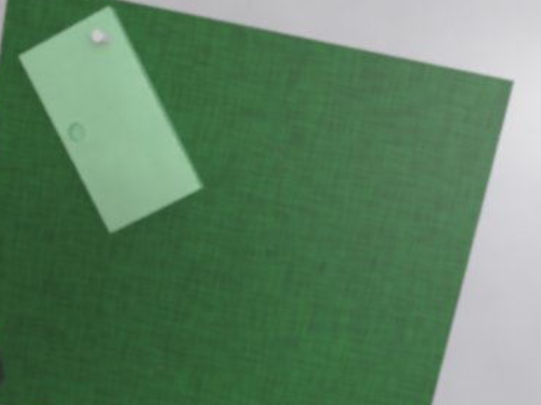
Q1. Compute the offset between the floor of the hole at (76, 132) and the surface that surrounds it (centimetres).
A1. 0.7 cm

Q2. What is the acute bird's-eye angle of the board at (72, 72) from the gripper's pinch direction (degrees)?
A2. 64 degrees

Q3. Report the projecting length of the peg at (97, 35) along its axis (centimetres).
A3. 1.4 cm

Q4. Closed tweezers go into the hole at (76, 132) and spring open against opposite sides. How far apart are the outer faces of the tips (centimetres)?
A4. 1.2 cm

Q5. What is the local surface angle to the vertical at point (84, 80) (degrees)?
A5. 90 degrees

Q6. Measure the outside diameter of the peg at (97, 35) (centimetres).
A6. 0.7 cm

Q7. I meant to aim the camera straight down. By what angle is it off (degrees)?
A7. 11 degrees

